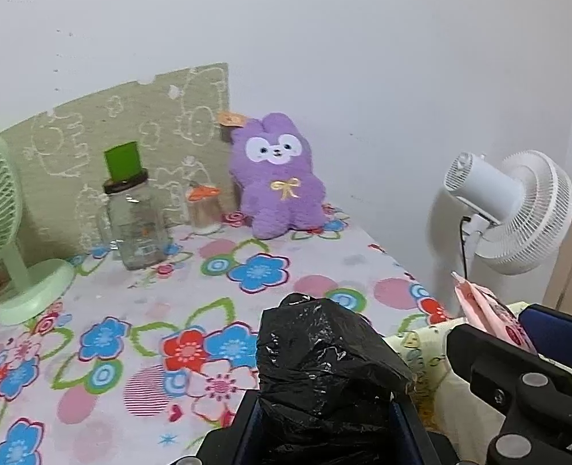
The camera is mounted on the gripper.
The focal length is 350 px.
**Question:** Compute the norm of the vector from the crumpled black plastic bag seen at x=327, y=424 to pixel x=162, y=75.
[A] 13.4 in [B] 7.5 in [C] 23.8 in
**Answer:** [C] 23.8 in

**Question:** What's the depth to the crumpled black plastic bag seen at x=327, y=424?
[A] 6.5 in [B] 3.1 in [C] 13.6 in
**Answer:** [B] 3.1 in

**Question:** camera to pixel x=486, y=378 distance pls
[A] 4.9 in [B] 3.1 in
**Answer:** [B] 3.1 in

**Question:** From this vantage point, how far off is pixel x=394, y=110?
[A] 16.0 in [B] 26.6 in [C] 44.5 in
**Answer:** [B] 26.6 in

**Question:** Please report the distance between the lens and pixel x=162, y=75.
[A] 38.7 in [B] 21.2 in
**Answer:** [B] 21.2 in

